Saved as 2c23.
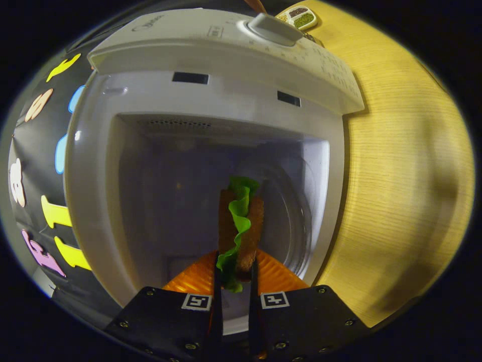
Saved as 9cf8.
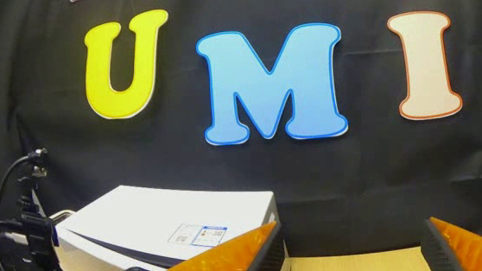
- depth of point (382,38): 55.2 cm
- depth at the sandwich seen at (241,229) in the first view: 10.5 cm
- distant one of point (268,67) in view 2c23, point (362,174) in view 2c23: point (362,174) in view 2c23
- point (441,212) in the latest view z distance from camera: 55.9 cm
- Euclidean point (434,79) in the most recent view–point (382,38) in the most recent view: 17.8 cm
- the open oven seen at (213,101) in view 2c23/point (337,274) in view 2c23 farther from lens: point (337,274) in view 2c23
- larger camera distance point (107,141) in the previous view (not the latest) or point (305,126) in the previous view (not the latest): point (305,126) in the previous view (not the latest)
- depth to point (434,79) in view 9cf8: 52.7 cm
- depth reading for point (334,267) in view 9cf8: 57.4 cm
